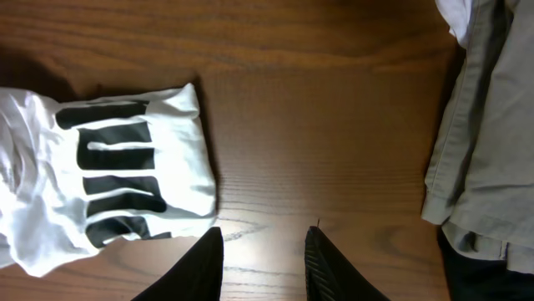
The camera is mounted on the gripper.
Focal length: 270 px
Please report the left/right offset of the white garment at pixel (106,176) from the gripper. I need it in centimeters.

Left by 16.9 centimetres.

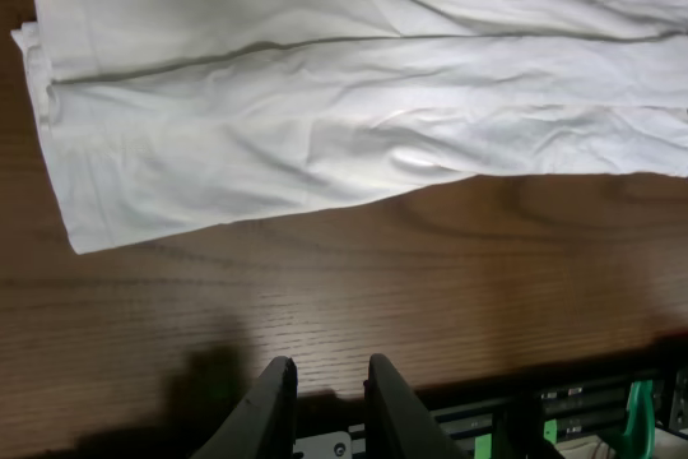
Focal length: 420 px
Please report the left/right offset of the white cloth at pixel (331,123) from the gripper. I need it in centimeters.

Right by 0.7 centimetres.

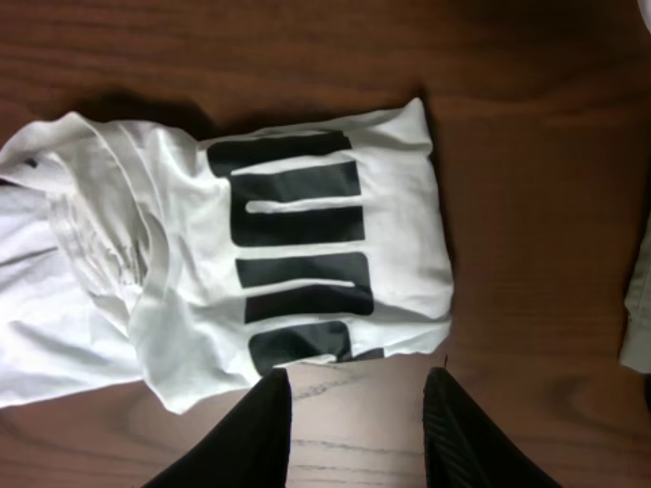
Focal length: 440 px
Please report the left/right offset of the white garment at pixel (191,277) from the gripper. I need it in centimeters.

Left by 10.9 centimetres.

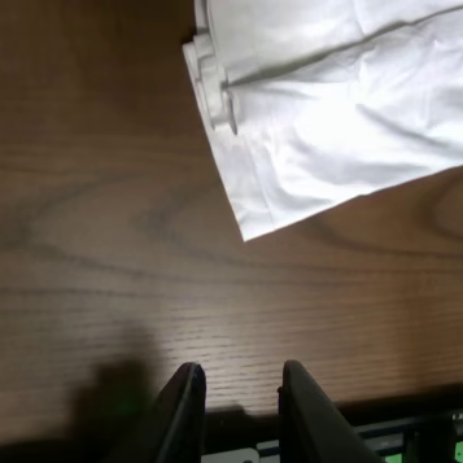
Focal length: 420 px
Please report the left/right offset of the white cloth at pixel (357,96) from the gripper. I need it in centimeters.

Right by 8.2 centimetres.

